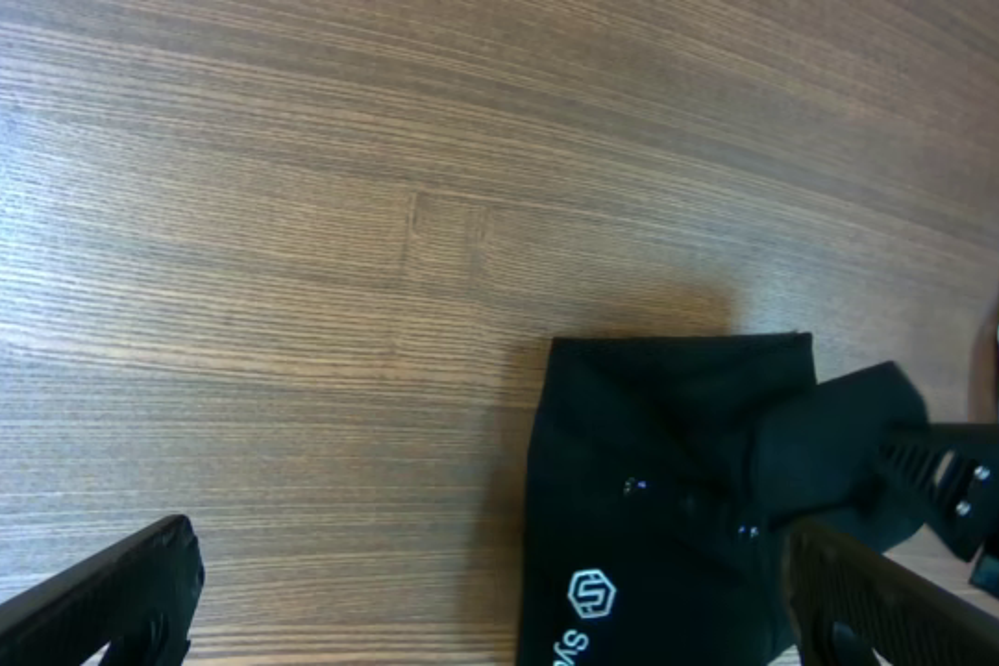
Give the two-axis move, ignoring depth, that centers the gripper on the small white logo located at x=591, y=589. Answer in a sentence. The move is 5.1 cm right and 18.6 cm down.
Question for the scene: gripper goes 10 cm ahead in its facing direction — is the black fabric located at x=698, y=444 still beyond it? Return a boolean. True
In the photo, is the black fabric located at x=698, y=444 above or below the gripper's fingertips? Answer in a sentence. The black fabric located at x=698, y=444 appears above the gripper's fingertips in the photo.
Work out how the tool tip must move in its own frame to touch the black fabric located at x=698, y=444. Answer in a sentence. Measured from the fingertips in the gripper's frame, the black fabric located at x=698, y=444 lies 11.1 cm right, 12.7 cm down and 19.7 cm forward.
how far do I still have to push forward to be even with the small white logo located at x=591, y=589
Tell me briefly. 15.2 cm or so.
